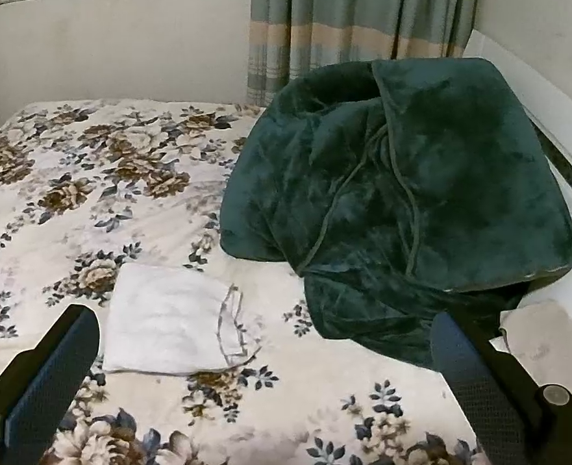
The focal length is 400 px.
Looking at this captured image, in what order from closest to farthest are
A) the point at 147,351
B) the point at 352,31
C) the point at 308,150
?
the point at 147,351 → the point at 308,150 → the point at 352,31

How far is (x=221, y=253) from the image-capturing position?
972 mm

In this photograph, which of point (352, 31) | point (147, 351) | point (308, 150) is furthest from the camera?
point (352, 31)

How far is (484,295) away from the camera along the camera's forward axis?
828 millimetres

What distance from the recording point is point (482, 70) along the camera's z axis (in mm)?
954

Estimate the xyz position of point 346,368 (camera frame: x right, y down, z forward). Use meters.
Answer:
(0.122, 0.272, 0.766)

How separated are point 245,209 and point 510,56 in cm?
97.5

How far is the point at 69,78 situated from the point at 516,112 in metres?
1.930

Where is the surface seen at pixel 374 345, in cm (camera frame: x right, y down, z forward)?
(18.3, 23.5, 80.1)

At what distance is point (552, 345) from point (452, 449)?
0.283 metres

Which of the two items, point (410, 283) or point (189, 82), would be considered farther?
point (189, 82)

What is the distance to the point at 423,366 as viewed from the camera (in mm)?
768

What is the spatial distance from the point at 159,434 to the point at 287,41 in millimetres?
1432

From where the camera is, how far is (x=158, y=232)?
1008mm

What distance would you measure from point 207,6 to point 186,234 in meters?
1.049

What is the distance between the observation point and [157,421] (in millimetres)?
650

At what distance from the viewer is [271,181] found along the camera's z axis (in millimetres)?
1000

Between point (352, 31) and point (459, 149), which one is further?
point (352, 31)

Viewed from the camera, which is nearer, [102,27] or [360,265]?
[360,265]

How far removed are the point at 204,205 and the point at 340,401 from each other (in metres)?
0.642

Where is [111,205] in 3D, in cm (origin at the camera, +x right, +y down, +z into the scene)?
(-49.4, -7.0, 107.1)

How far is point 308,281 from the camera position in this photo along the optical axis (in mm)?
914

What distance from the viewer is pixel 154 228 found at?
1.016 meters
